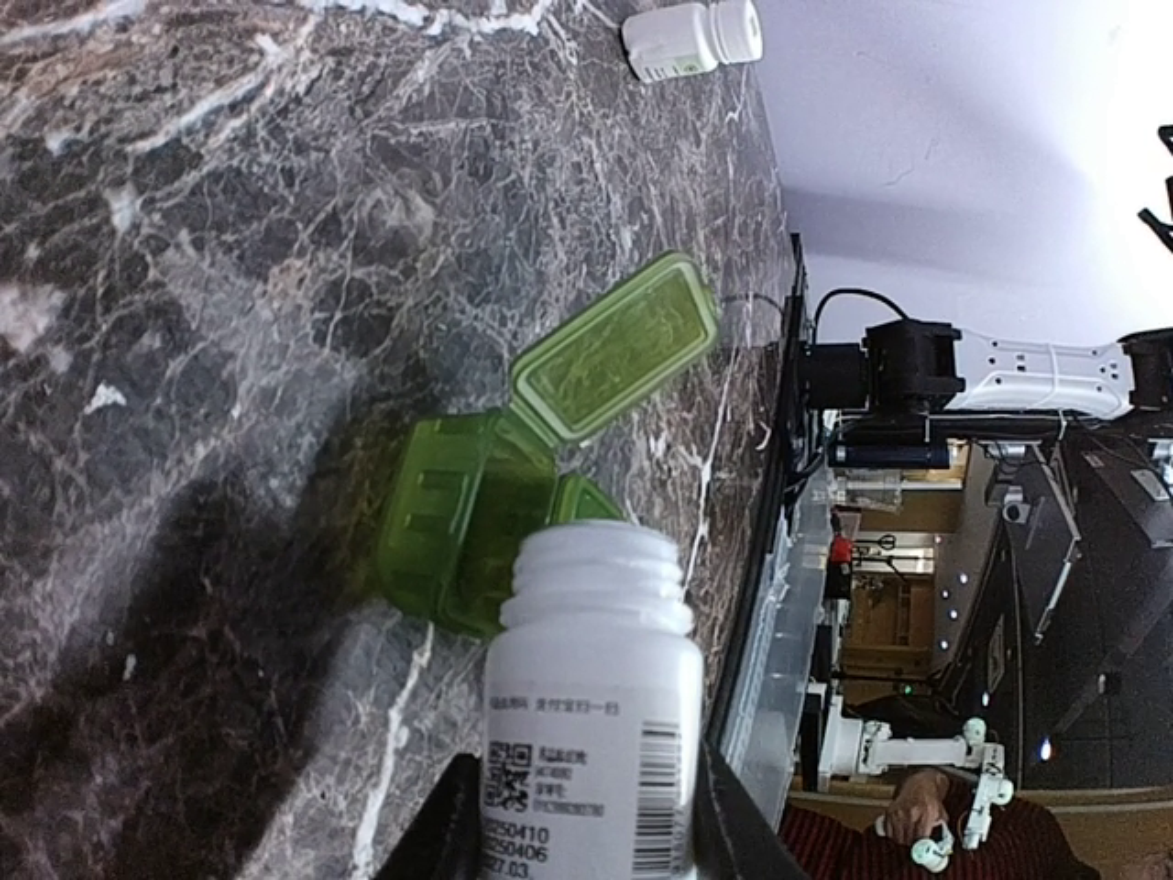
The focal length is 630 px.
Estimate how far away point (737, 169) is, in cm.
39.2
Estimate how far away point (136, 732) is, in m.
0.065
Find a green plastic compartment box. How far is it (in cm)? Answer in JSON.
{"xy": [470, 475], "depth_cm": 10.2}
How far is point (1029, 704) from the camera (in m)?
4.115
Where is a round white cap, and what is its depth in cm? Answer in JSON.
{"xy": [735, 44], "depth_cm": 19.9}
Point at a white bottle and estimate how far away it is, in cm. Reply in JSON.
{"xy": [592, 670], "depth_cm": 7.5}
